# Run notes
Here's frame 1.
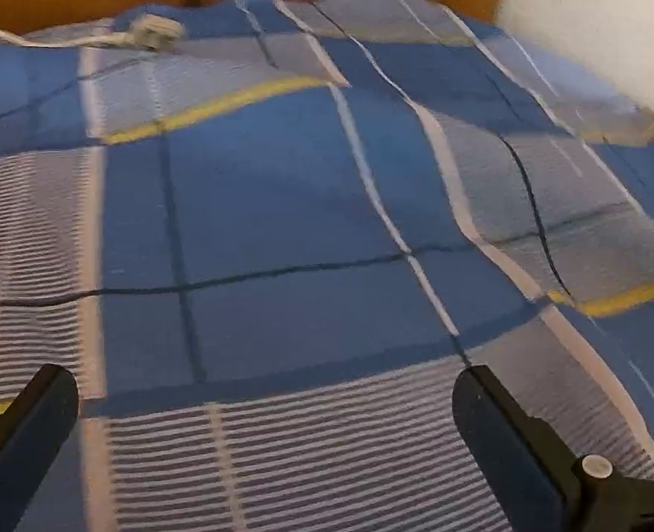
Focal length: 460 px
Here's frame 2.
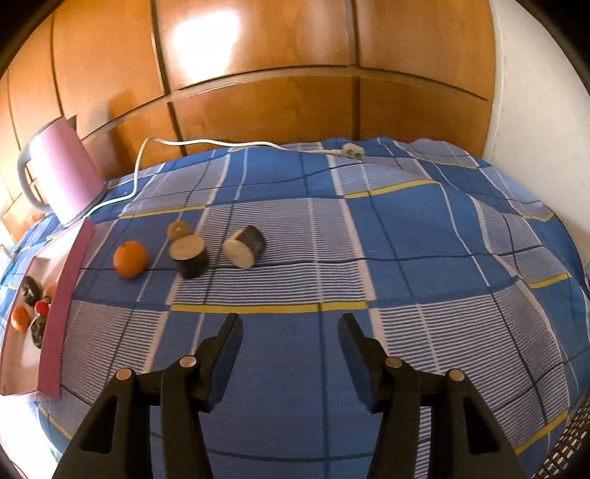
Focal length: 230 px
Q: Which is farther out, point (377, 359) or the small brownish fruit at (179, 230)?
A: Probably the small brownish fruit at (179, 230).
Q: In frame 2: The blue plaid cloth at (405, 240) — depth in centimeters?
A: That's 21.2 centimeters.
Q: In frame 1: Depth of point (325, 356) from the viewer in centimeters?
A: Looks like 15.8 centimeters.
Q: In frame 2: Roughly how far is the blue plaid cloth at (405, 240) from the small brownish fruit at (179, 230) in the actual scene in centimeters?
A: Somewhere around 24.1 centimeters.
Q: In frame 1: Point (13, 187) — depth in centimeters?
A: That's 18.7 centimeters.
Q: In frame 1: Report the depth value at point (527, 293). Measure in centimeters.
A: It's roughly 18.2 centimeters from the lens.
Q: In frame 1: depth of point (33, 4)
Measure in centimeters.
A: Approximately 31.5 centimeters.
